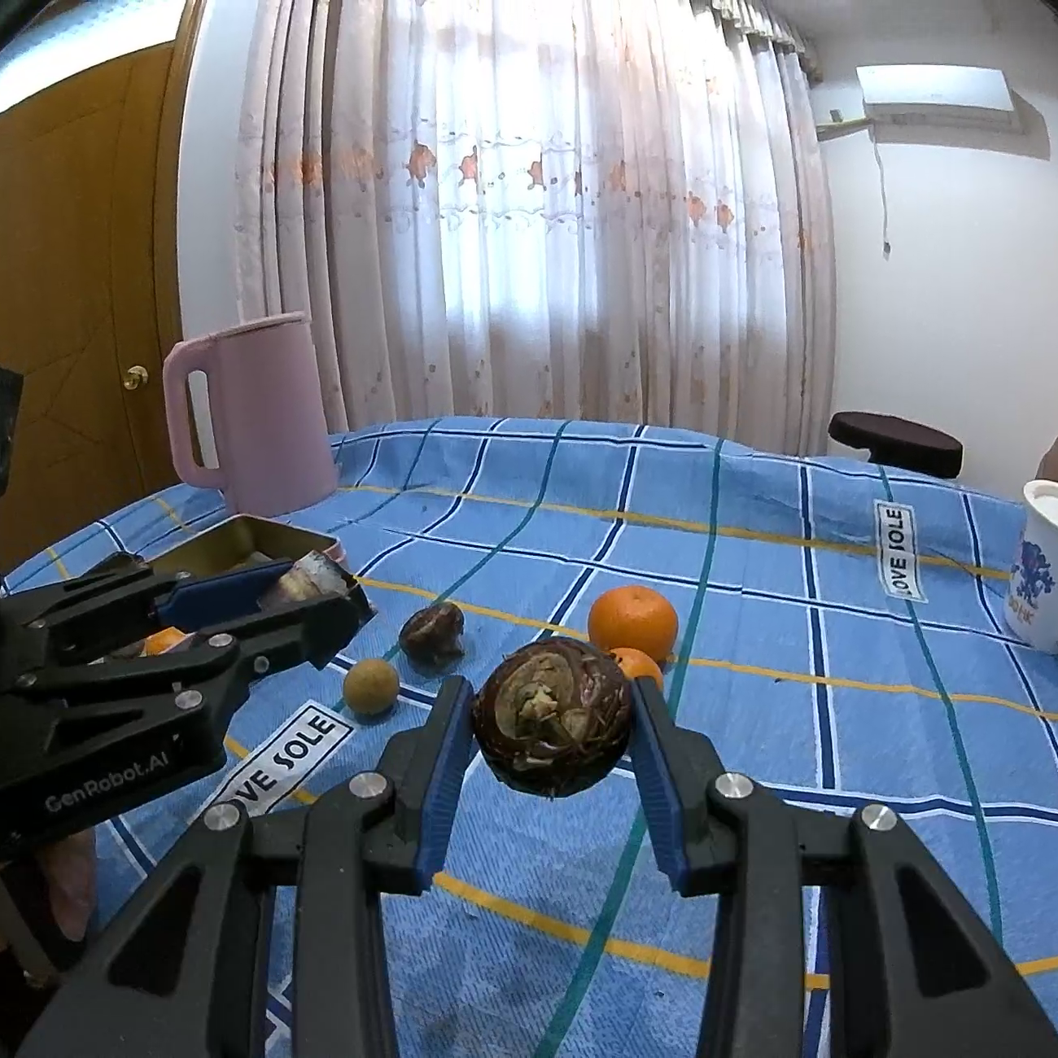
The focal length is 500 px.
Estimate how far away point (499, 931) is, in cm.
13.1
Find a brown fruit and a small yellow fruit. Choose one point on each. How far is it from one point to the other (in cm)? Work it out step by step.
Brown fruit: at (550, 714), depth ≈ 10.0 cm
Small yellow fruit: at (369, 688), depth ≈ 22.0 cm
Gap in the image plane ≈ 8.8 cm
Depth gap = 22.0 - 10.0 = 12.0 cm
Straight-line distance = sqrt(gap in the image plane^2 + depth gap^2) = sqrt(8.8^2 + 12.0^2) = 14.9 cm
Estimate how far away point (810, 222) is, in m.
1.651
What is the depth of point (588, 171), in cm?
114.3
